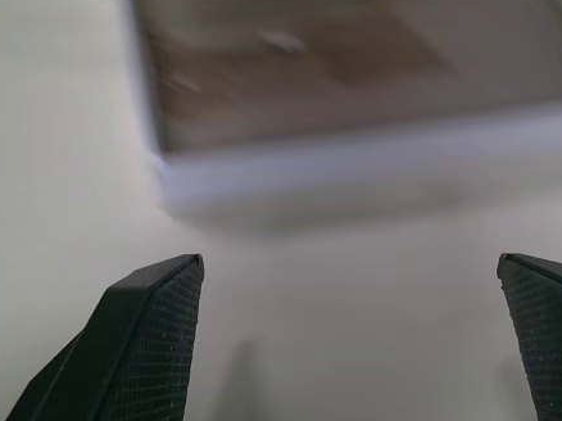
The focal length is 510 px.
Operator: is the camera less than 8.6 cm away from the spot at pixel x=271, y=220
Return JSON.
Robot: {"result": false}
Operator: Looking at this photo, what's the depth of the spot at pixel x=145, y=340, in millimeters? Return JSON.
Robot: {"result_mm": 70}
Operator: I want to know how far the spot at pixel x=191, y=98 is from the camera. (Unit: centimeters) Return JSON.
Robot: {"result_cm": 15.8}
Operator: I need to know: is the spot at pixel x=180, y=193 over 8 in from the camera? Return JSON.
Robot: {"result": false}
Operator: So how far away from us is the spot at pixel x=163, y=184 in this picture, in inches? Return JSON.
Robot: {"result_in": 5.6}
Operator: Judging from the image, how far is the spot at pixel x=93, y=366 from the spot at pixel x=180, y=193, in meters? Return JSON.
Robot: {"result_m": 0.082}
